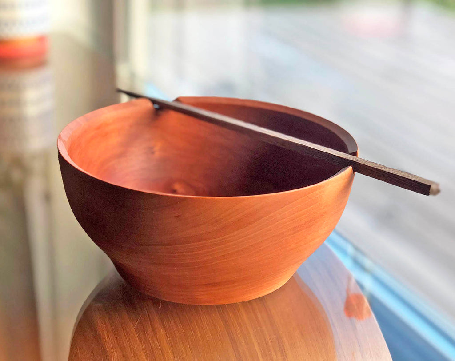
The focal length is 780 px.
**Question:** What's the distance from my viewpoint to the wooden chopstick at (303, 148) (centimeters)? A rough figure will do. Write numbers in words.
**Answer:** forty centimetres

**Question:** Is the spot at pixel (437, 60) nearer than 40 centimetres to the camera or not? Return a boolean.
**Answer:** false

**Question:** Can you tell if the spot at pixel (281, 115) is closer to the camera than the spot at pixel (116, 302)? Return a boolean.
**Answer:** false

